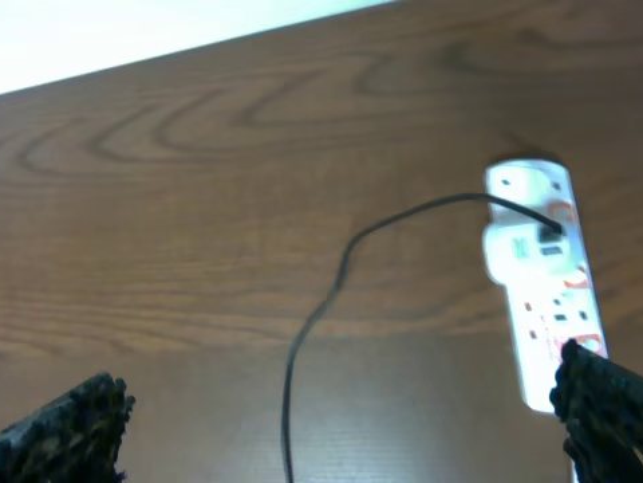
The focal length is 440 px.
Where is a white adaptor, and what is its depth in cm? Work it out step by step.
Location: (536, 256)
Opposite edges: (506, 291), (590, 273)
Apparent size = √((590 - 506)² + (291 - 273)²) = 86 px
Physical size ≈ 6.7 cm
Depth = focal length · physical size / apparent size = 440 · 6.7 / 86 = 34.3 cm
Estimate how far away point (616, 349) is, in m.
0.353
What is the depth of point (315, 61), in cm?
47.6
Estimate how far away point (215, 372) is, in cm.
43.6
